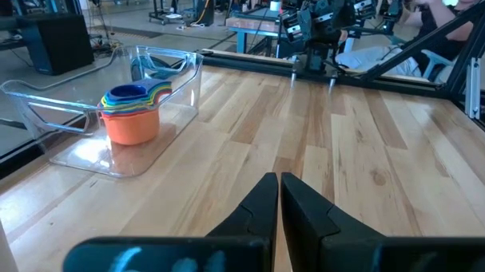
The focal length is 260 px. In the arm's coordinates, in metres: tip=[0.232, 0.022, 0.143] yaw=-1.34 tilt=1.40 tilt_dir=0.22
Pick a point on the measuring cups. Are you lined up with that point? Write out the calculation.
Measuring cups: pixel (132, 115)
Where the gripper would land if lowered vertically: below the picture
Gap right in the picture ≈ -0.182 m
Gap up in the picture ≈ 0.245 m
Picture right, in the arm's axes = (cos(yaw), sin(yaw)) = (cos(-1.34), sin(-1.34)) = (0.229, -0.973)
Picture up, in the arm's axes = (-sin(yaw), cos(yaw)) = (0.973, 0.229)
Move = gap right · picture right + gap up · picture up = -0.182 · (0.229, -0.973) + 0.245 · (0.973, 0.229) = (0.197, 0.233) m
Goal = tip + move = (0.232, 0.022) + (0.197, 0.233) = (0.429, 0.255) m
Distance to move = √(0.197² + 0.233²) = 0.305 m
Lined up (within 0.02 m)? 0.305 ≥ 0.02, so no
